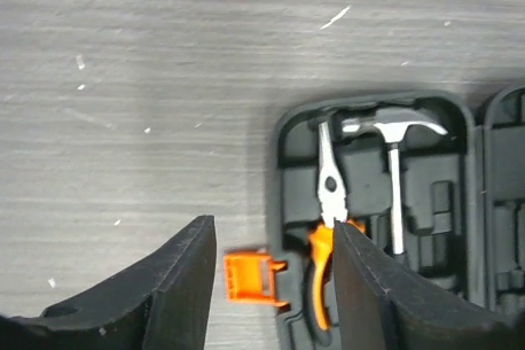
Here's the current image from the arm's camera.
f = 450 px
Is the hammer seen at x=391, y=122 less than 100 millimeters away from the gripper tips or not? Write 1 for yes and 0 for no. 0
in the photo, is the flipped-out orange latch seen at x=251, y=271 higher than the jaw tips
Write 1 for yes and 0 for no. 0
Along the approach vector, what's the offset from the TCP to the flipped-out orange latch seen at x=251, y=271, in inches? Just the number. 3.1
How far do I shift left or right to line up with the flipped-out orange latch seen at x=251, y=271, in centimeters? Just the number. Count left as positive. +1.6
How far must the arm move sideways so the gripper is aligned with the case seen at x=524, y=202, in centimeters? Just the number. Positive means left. -18.8
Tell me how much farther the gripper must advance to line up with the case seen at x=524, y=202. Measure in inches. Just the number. 4.5
